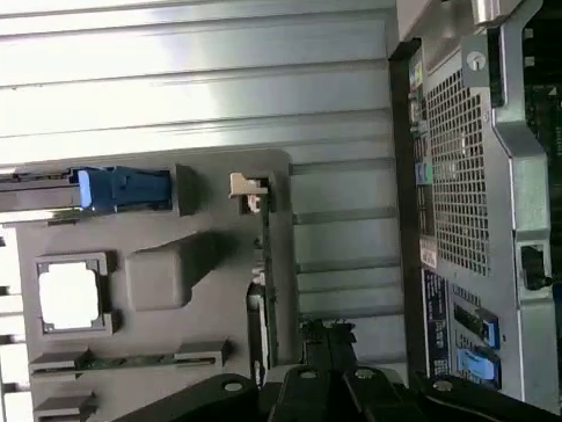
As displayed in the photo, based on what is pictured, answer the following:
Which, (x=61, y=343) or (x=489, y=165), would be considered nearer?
(x=489, y=165)

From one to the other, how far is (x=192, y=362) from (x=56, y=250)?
0.458 feet

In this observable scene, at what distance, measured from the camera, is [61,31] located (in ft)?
1.210

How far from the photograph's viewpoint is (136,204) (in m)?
0.264

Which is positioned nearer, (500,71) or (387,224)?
(500,71)

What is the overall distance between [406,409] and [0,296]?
1.265 ft

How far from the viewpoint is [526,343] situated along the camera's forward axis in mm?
197

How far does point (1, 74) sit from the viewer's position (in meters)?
0.373

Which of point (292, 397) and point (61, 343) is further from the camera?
point (61, 343)

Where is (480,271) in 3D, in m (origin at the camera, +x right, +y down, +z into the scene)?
(0.106, 0.032, 0.237)

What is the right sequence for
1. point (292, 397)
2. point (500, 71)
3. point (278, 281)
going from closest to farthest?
point (292, 397) < point (500, 71) < point (278, 281)

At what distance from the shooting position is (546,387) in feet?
0.646

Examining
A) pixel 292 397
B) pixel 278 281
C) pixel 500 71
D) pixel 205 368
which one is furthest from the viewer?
pixel 278 281

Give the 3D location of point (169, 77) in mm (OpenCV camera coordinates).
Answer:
(-88, -106, 366)

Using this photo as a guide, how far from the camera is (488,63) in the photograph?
0.683ft

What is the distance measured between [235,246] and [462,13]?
0.225 m

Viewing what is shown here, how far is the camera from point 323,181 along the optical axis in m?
0.362

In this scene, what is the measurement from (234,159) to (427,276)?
0.574 feet

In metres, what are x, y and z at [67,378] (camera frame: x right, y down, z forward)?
(-0.157, 0.124, 0.342)

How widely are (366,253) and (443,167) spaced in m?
0.105

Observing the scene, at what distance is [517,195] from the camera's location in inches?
7.65

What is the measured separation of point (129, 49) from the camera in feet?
1.201

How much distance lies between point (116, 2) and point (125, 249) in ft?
0.643
